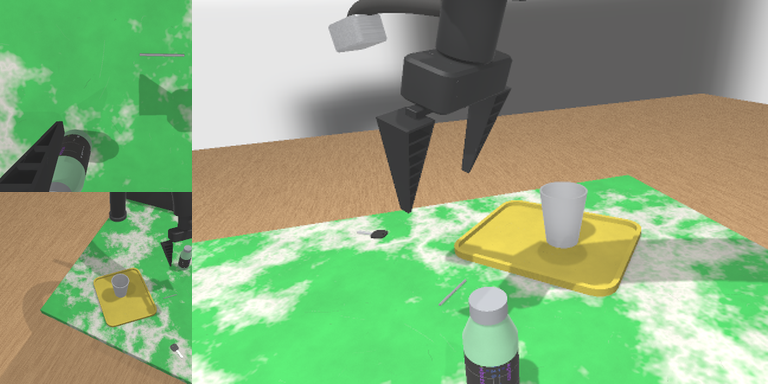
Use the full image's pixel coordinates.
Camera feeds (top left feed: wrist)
- Before grasping the bottle, does the gripper need to go left? (Y/N)
- Y
- What is the depth value of the bottle?
- about 23.0 centimetres
- Which way is the driver bit from the gripper, left or right?
- right
- What's the remaining forward stroke to the driver bit?
- about 16.2 centimetres
